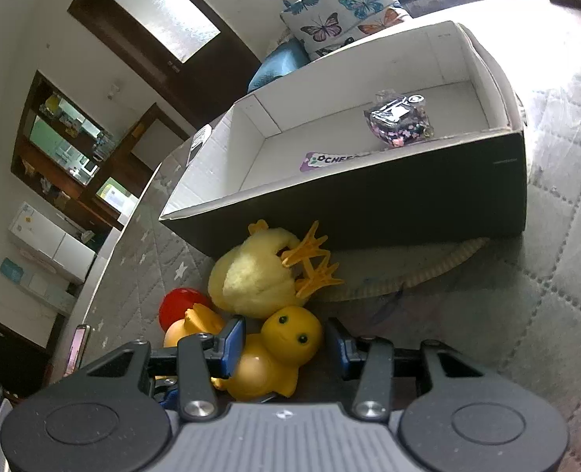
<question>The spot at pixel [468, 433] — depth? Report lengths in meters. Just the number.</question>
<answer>0.04</answer>
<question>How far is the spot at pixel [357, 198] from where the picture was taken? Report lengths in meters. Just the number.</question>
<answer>0.15</answer>
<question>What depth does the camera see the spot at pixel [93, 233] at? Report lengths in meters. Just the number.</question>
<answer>3.75</answer>
